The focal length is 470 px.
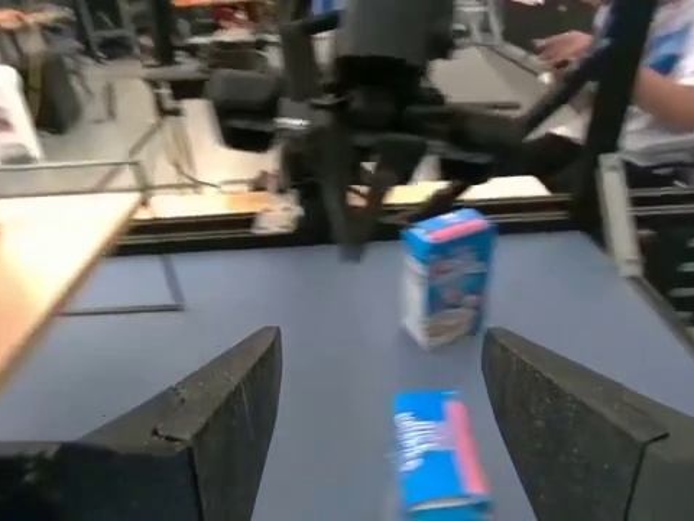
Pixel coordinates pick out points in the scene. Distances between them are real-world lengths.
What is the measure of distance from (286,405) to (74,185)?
3138 millimetres

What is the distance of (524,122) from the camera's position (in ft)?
1.857

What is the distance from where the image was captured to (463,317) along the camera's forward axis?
18.16 inches

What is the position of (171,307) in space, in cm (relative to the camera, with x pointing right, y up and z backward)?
(-20.5, -5.5, -54.2)

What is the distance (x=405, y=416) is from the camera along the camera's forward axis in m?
0.249

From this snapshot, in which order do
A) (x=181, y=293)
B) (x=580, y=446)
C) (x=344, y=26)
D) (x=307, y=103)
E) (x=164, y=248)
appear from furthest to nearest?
(x=164, y=248), (x=181, y=293), (x=307, y=103), (x=344, y=26), (x=580, y=446)

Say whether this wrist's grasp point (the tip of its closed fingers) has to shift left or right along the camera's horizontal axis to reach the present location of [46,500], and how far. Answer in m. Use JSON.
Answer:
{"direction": "left", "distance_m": 0.032}

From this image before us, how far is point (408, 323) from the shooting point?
476mm

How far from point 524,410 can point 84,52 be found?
561.3 centimetres

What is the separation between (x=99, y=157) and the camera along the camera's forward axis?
337.6 centimetres

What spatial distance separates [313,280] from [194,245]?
18.8 centimetres

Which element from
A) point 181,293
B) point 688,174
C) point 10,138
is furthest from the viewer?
point 10,138

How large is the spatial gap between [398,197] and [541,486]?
2.166 ft

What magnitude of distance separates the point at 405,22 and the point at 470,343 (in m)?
0.329

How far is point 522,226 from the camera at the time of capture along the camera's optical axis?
0.644 m

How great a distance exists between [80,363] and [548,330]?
482 millimetres

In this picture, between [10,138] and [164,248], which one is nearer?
[164,248]

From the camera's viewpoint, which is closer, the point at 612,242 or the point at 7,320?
the point at 7,320

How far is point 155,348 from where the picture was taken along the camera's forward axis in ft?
1.599

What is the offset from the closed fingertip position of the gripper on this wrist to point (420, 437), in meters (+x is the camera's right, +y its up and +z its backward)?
(0.028, -0.070, -0.127)

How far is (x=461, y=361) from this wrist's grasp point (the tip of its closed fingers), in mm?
366

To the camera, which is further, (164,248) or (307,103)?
(164,248)

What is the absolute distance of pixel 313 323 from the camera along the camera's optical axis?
1.671 ft

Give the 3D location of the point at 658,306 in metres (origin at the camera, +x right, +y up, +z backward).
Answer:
(0.338, -0.049, -0.507)

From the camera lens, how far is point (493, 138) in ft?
0.916

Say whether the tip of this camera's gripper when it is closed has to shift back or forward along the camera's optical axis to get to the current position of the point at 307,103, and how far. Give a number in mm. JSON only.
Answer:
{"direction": "forward", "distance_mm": 162}

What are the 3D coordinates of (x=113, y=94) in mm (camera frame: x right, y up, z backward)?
(-2306, 1635, -4578)
